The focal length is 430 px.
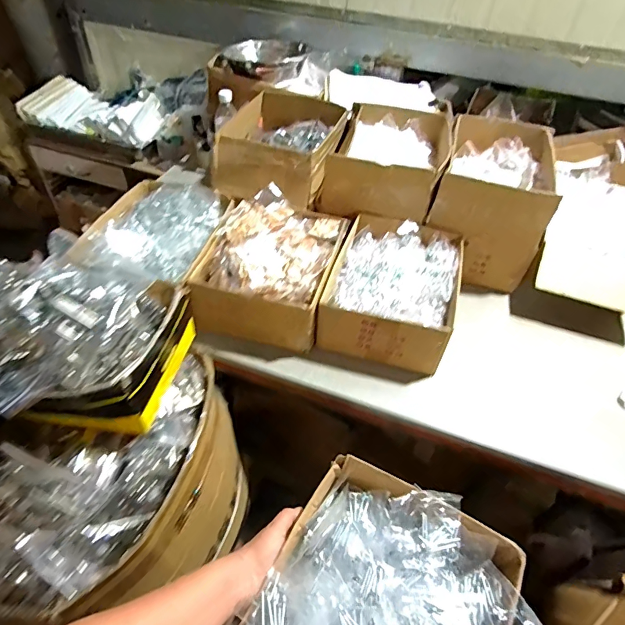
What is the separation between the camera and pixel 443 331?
77.7 centimetres

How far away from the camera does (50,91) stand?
1612 mm

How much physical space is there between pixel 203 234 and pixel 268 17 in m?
0.89

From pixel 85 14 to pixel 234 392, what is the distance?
133.7cm

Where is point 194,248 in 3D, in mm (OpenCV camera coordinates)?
(-245, -126, 895)

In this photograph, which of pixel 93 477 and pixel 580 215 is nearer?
pixel 93 477

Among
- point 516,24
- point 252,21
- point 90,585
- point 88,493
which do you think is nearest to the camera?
point 90,585

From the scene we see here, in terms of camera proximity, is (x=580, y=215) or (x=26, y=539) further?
(x=580, y=215)

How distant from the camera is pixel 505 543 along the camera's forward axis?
0.49m

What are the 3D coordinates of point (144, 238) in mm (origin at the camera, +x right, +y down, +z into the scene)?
(-332, -140, 856)

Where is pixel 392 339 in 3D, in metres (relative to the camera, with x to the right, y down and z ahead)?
(0.145, 0.053, 0.800)

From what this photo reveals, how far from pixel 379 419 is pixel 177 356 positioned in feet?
1.25

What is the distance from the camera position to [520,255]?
976mm

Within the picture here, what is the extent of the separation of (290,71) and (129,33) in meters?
0.66

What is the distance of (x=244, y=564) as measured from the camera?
44.6 cm

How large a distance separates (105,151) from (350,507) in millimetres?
1443

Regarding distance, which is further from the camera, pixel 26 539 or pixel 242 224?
pixel 242 224

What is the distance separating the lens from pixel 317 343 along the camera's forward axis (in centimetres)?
85.6

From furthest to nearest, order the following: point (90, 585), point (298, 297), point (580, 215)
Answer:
point (580, 215)
point (298, 297)
point (90, 585)

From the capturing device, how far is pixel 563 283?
3.177ft

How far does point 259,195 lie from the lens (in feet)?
3.29

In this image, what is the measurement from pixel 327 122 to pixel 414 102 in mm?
266

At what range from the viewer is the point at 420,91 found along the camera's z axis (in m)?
1.34
